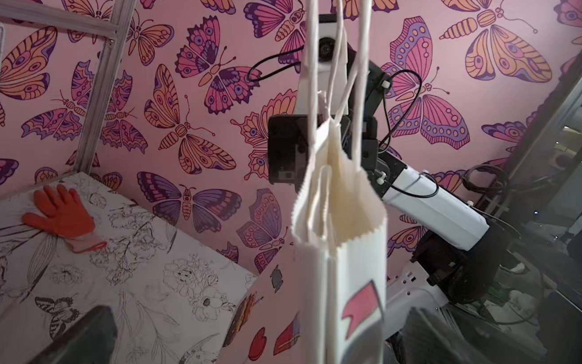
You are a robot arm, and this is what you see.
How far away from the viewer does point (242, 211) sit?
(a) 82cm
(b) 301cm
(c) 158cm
(a) 82cm
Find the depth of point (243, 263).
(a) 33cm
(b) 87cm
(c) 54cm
(b) 87cm
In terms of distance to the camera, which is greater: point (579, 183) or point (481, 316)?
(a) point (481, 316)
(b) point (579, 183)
(a) point (481, 316)
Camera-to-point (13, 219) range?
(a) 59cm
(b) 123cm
(a) 59cm
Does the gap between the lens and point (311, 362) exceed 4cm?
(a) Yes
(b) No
(a) Yes
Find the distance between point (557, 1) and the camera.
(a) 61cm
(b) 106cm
(a) 61cm
